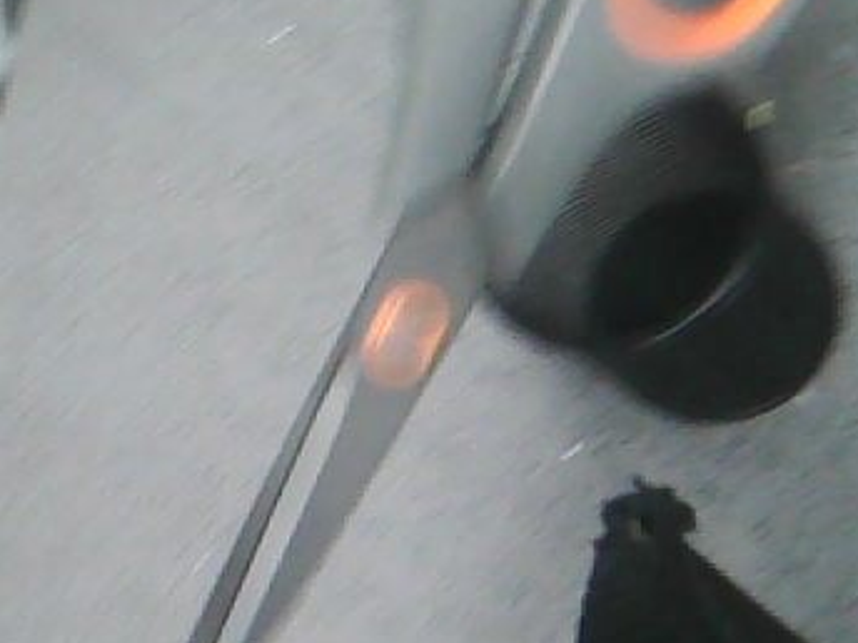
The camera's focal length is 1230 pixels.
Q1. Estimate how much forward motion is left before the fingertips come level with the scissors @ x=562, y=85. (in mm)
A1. 120

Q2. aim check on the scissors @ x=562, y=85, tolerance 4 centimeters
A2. no

